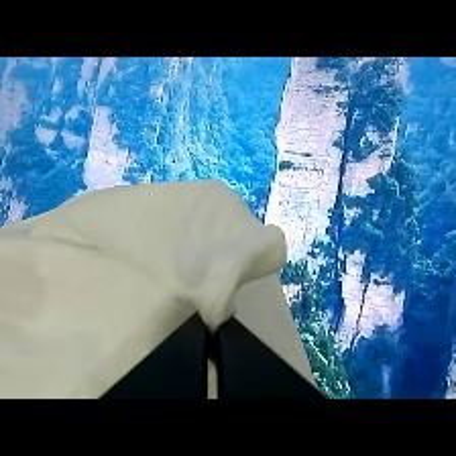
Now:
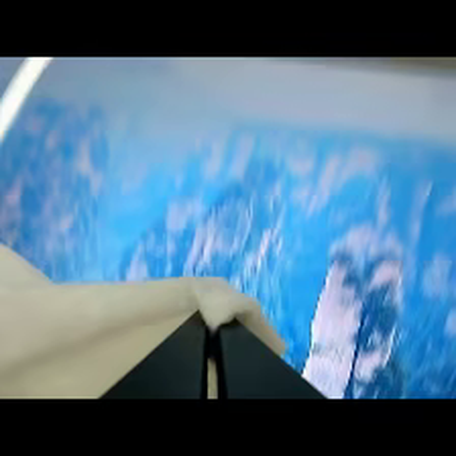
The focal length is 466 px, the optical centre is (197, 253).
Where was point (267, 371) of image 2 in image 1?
on the gripper
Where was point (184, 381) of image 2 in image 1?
on the gripper
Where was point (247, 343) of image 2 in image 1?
on the gripper
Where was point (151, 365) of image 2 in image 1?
on the gripper
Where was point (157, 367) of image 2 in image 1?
on the gripper
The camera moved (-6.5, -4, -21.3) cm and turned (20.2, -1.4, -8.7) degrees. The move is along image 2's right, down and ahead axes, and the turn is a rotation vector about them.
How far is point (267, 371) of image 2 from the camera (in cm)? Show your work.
Match in image 1: it moves with the camera, so can't triangulate
Depth ≈ 11.4 cm
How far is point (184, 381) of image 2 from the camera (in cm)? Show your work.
Match in image 1: it moves with the camera, so can't triangulate
Depth ≈ 11.0 cm
